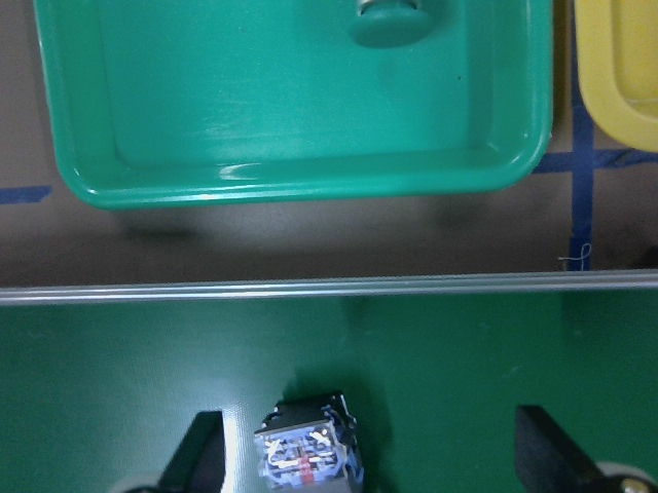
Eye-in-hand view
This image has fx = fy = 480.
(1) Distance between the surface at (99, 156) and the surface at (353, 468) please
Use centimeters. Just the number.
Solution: 21.0
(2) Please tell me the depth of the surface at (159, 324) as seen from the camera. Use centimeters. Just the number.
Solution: 21.5
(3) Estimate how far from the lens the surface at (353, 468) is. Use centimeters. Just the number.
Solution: 19.8
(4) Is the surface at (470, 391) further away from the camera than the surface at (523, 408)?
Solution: yep
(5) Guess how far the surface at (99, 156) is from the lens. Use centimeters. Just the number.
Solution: 26.6
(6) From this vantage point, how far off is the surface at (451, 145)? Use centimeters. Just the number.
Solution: 24.5
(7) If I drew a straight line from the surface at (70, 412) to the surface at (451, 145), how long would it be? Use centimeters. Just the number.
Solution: 23.0
